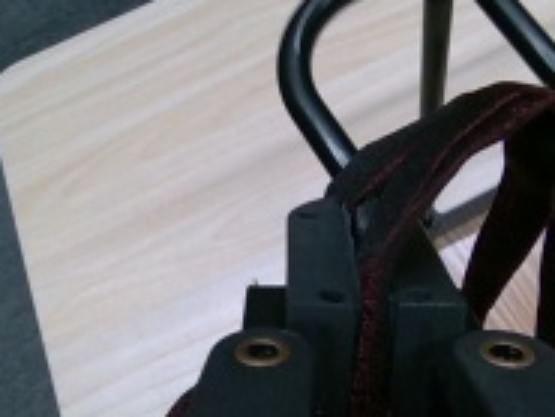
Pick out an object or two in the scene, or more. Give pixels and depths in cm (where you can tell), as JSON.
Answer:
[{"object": "dark red velvet strap", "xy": [535, 178]}, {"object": "black hook rack", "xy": [310, 28], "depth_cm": 14.9}]

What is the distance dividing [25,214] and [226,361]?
1.119ft

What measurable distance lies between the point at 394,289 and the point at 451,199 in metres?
0.250

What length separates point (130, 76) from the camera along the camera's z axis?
1.362ft

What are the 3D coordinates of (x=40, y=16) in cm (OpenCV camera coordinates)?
(-49.5, -40.0, 141.4)

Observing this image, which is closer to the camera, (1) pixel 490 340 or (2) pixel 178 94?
(1) pixel 490 340

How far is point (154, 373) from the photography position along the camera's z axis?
1.053 feet

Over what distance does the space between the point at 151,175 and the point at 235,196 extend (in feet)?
0.177

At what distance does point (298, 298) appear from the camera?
86 mm

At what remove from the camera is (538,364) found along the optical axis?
7.3 cm

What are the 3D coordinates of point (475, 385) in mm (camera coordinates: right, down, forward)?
(22, 20, 70)

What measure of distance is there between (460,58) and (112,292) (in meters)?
0.231

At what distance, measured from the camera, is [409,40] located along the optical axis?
382 mm

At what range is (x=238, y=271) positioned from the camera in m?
0.337

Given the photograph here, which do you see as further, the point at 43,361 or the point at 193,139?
the point at 43,361

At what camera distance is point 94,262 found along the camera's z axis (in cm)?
35.8

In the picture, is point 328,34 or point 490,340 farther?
point 328,34

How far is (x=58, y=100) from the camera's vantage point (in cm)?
42.0
